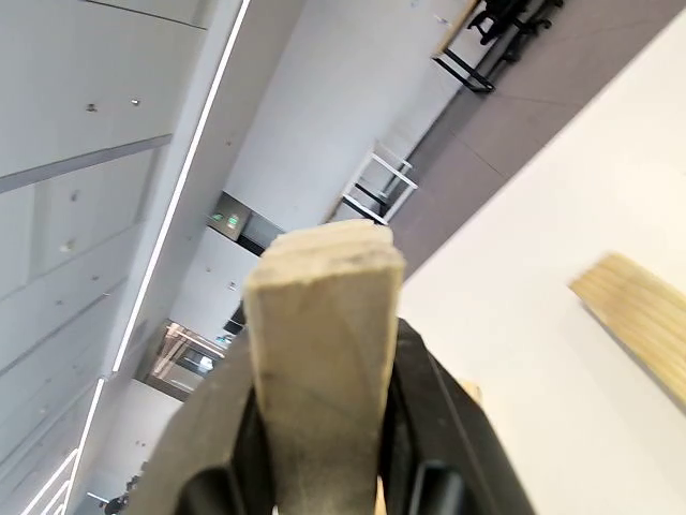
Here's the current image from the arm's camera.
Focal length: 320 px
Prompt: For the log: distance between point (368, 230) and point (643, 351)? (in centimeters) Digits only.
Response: 21.3

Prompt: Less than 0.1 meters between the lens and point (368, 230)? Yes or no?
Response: Yes.

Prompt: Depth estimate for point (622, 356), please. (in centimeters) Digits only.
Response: 20.5

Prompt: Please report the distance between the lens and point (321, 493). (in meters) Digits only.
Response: 0.070

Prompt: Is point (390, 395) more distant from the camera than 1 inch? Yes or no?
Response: Yes.

